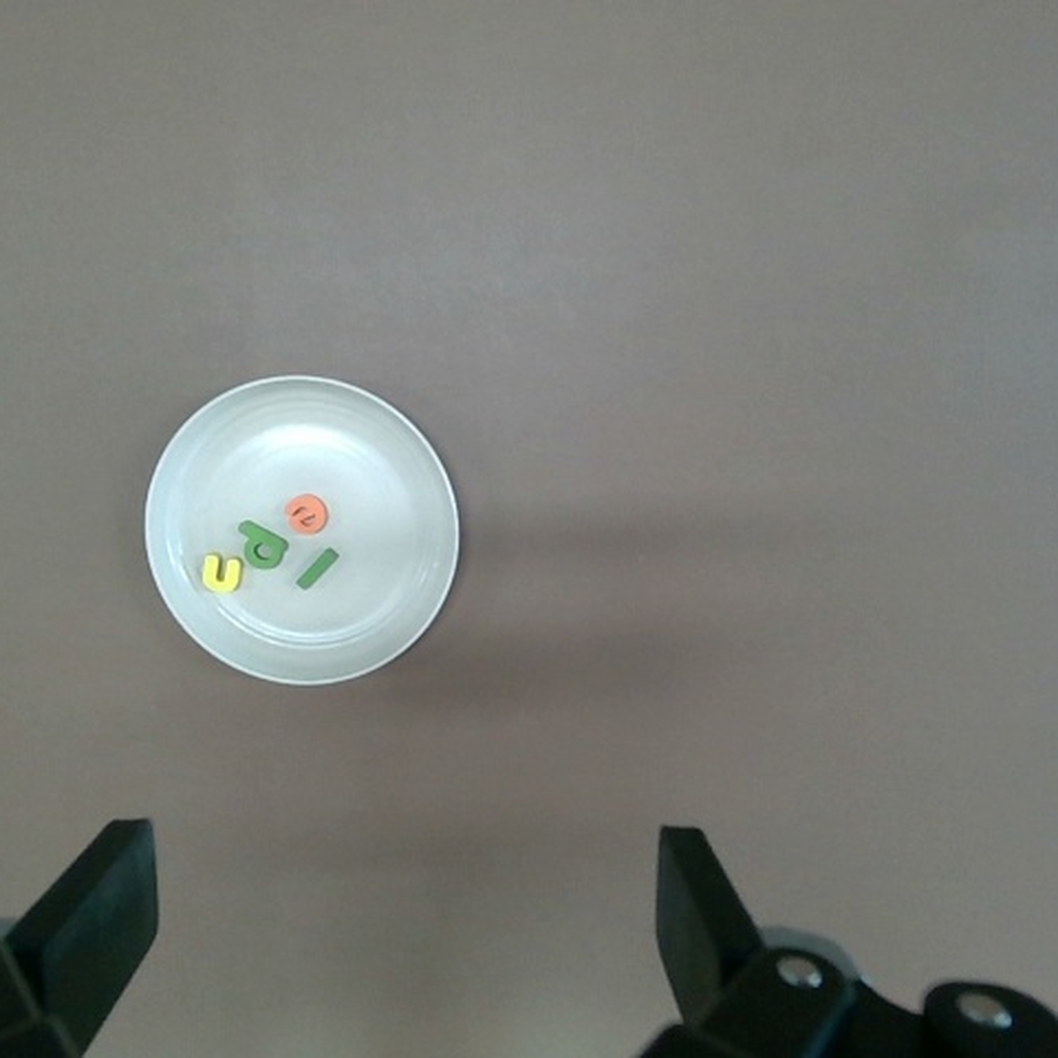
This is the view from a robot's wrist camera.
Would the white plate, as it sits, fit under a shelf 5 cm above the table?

Yes.

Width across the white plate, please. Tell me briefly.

Close to 19.7 cm.

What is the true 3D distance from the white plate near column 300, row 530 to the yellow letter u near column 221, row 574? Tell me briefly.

Approximately 6.0 cm.

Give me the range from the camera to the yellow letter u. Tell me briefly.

Maybe 56.1 cm.

